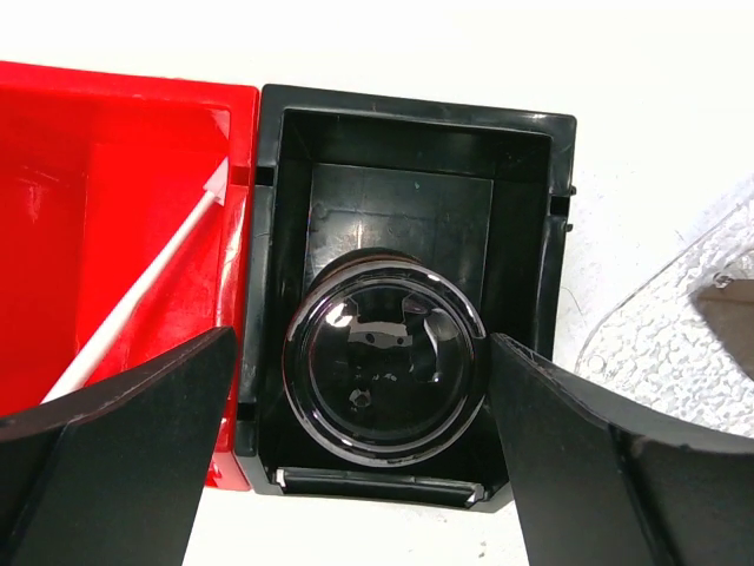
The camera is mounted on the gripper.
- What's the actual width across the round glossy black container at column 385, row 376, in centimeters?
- 6.3 cm.
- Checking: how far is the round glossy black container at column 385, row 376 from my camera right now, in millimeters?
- 143 mm.
